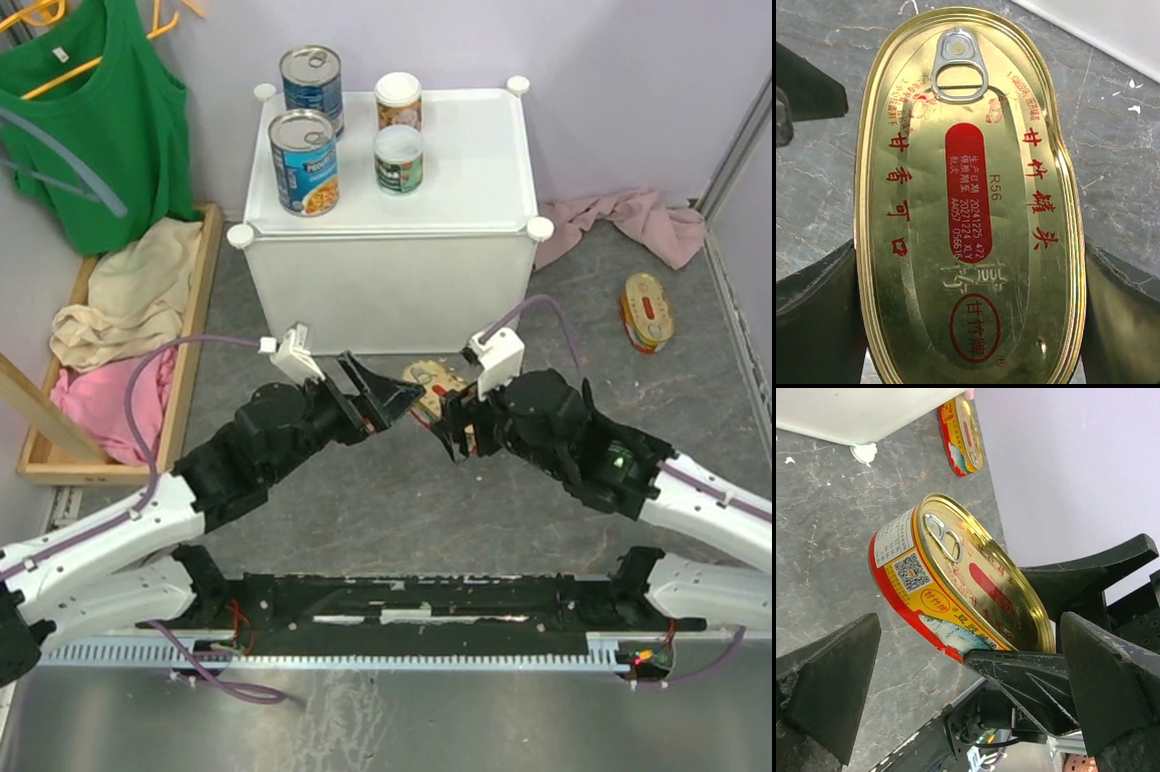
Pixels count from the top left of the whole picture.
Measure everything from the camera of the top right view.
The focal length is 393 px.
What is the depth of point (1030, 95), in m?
0.14
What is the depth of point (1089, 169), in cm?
34.9
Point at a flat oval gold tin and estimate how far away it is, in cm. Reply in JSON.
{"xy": [968, 228], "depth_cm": 12.6}
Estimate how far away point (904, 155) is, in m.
0.13
